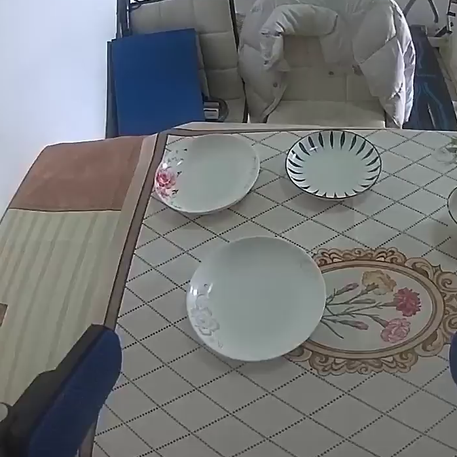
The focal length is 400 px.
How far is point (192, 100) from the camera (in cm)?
124.1
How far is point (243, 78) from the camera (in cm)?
136.0
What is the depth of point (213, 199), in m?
0.739
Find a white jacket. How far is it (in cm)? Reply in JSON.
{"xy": [359, 23], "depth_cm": 113.8}
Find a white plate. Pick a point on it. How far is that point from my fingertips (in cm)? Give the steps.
Where the fingertips would meet: at (282, 315), depth: about 13.1 cm
White plate: at (256, 295), depth: about 60.8 cm
Forward = object depth - fingertip depth = 60.8 - 13.1 = 47.7 cm
Right of the fingertips: about -4.0 cm
Down from the fingertips: about 9.5 cm
Straight-line distance = sqrt(forward^2 + right^2 + down^2) = sqrt(47.7^2 + (-4.0)^2 + 9.5^2) = 48.8 cm
